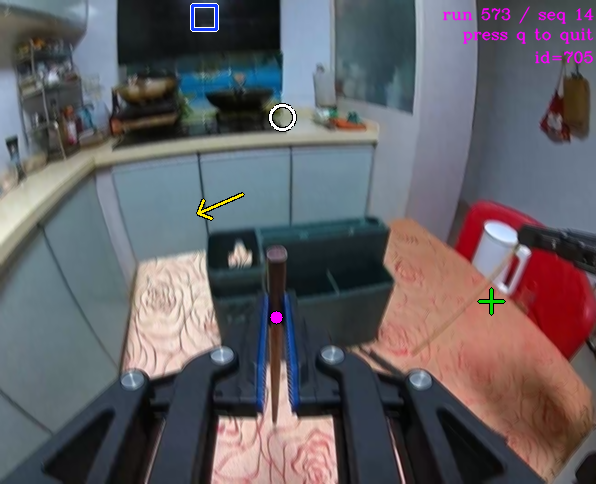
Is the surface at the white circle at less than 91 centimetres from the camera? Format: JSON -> {"answer": false}
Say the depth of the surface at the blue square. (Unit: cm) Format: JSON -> {"answer_cm": 100.4}
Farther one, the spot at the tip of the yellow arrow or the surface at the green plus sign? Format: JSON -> {"answer": "spot at the tip of the yellow arrow"}
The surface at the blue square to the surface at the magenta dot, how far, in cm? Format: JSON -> {"answer_cm": 149.6}
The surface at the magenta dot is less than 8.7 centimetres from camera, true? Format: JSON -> {"answer": false}
